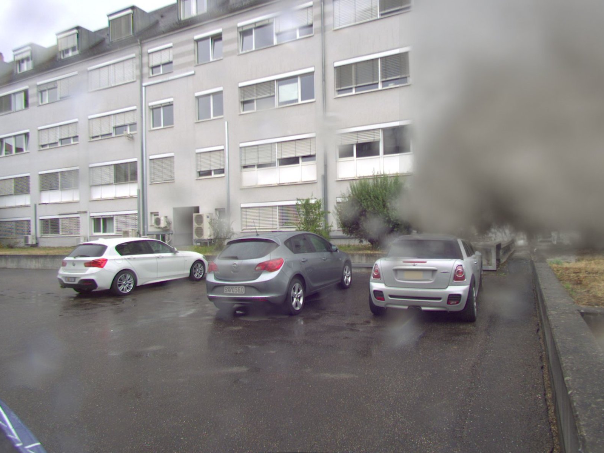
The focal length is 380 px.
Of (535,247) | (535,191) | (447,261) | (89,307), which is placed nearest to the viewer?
(447,261)

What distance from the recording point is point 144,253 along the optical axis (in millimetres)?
10336

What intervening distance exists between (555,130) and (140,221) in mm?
20930

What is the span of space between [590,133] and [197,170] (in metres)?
17.6

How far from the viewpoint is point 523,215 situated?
1423 cm

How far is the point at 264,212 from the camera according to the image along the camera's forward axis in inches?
746

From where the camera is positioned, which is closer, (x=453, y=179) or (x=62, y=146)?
(x=453, y=179)

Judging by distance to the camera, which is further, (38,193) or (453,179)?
(38,193)

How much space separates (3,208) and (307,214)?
26172 mm

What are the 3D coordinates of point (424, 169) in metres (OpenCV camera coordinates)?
(5.15, -2.33, 15.84)

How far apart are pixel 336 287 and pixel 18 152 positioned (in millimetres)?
32719

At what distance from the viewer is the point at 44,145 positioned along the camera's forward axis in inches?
1034

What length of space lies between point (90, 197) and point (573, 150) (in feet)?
84.6

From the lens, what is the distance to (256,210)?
62.8ft

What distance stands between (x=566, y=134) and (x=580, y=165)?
3.88ft

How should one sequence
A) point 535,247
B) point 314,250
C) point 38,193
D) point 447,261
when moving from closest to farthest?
point 447,261, point 314,250, point 535,247, point 38,193

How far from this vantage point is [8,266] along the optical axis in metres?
18.5

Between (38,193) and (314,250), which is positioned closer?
(314,250)

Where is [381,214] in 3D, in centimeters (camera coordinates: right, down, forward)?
(240, -34, 1139)

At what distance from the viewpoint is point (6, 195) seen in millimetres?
28071

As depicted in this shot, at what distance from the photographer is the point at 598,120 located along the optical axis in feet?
43.6

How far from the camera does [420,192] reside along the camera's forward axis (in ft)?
37.2

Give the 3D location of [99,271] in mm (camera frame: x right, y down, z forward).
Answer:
(-4855, 1041, 8987)
